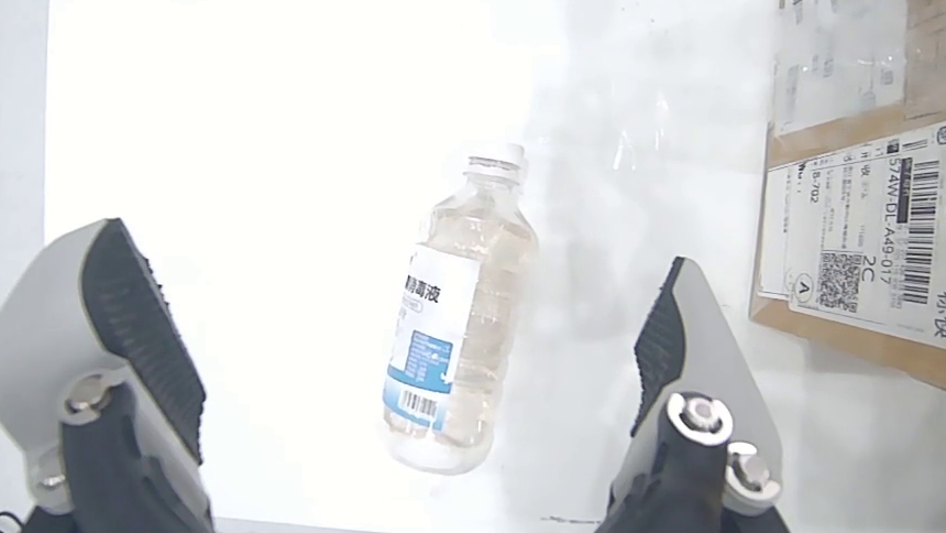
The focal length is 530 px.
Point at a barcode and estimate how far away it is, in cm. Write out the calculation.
Pixel: (926, 170)
Edge pixels: (913, 303), (928, 160)
Span in the image = sqrt((928 - 913)**2 + (303 - 160)**2) = 144 px
Physical span ~ 5.5 cm
Distance = focal length * physical span / span in the image = 530 * 5.5 / 144 = 20.2 cm
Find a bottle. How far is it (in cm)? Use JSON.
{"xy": [466, 270], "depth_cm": 26.8}
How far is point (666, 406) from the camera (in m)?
0.086
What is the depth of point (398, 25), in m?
0.338
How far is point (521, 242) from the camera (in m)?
0.281
